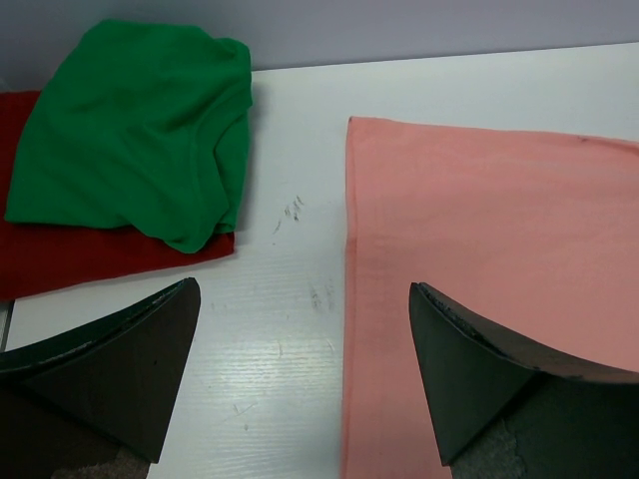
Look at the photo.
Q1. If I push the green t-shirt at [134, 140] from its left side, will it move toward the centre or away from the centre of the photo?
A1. Toward the centre

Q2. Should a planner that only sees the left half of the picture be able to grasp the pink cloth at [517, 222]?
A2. No

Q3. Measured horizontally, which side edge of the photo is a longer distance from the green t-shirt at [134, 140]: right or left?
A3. Right

